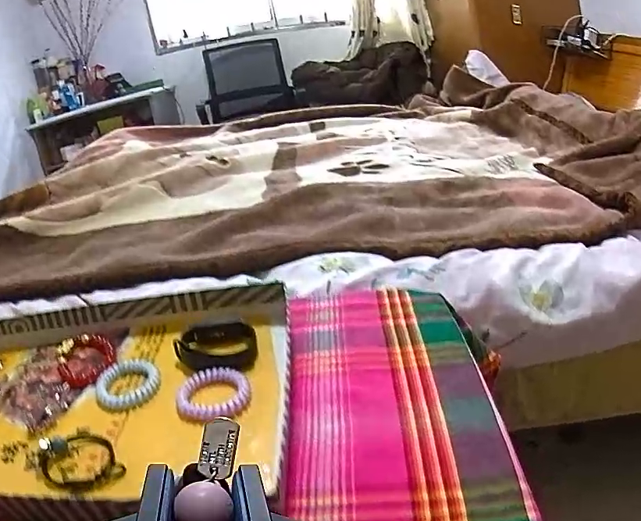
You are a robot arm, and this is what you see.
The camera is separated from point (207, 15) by 2.526 m.
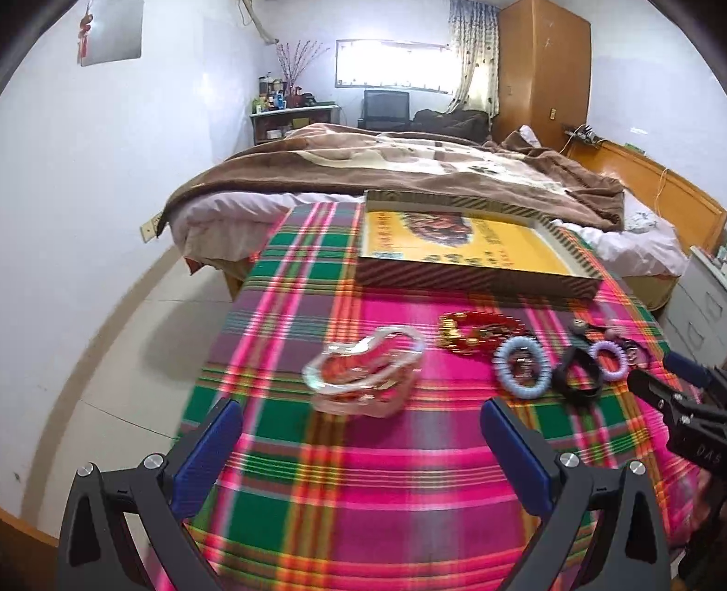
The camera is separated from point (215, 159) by 1.624 m.
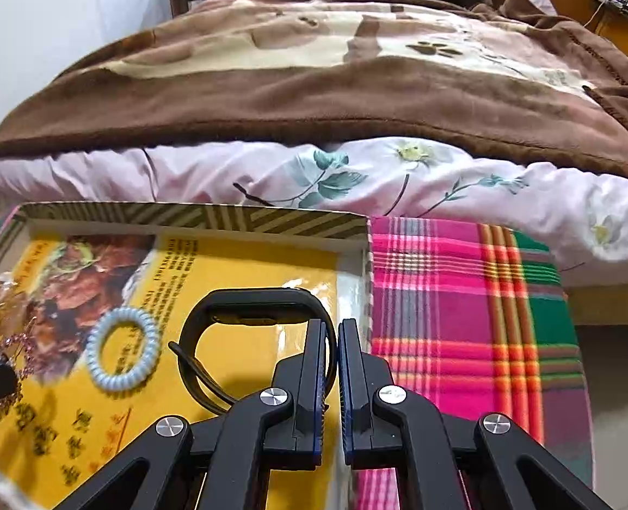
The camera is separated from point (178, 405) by 0.153 m.
